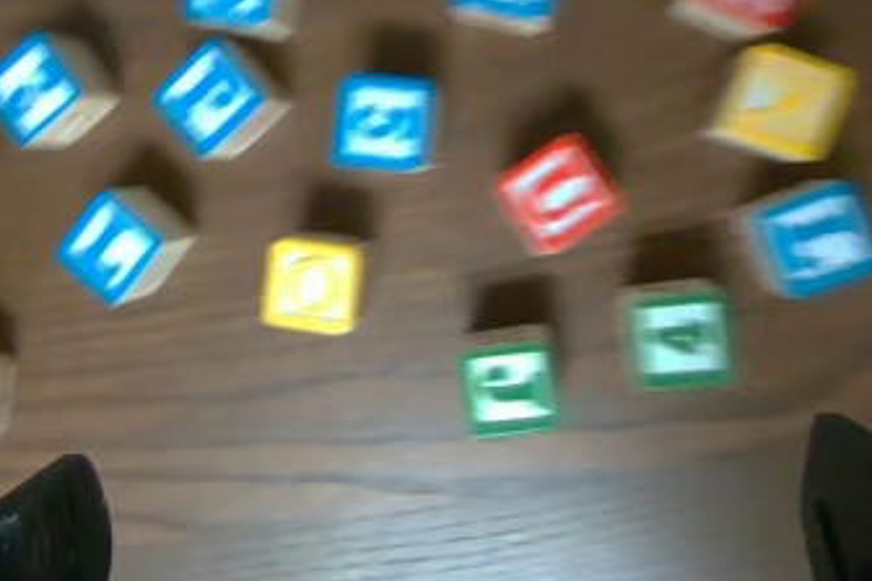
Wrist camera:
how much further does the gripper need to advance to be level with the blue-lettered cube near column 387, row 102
20.1 cm along the approach axis.
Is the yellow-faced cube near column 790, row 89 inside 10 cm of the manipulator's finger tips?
No
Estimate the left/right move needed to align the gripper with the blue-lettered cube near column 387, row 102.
Something like 1.5 cm to the left.
